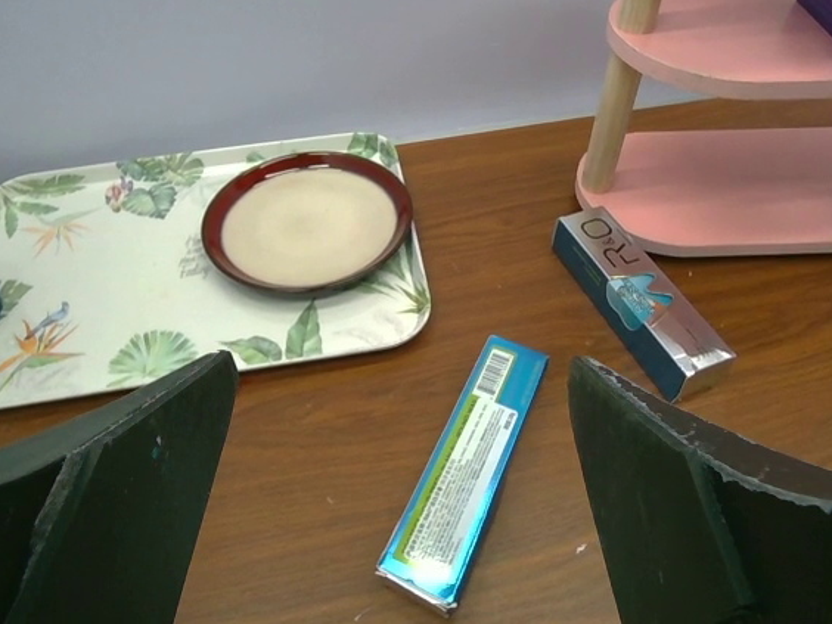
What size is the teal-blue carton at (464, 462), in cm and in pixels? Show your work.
Actual size ≈ 18.9 cm
Edge pixels: (413, 597), (511, 341)
Size in pixels = √((511 - 413)² + (597 - 341)²) = 274 px
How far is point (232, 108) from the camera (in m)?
0.65
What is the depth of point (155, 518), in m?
0.10
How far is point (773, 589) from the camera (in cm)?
6.3
